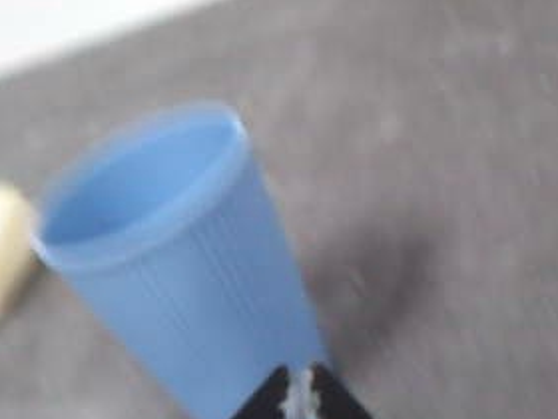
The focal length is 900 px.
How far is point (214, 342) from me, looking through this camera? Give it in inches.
12.0 inches

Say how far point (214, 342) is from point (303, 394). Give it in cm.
18.5 centimeters

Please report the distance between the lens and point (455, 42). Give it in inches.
21.9 inches

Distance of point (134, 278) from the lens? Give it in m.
0.283 meters

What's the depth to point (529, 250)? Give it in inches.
14.3 inches

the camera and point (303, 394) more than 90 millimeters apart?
Yes

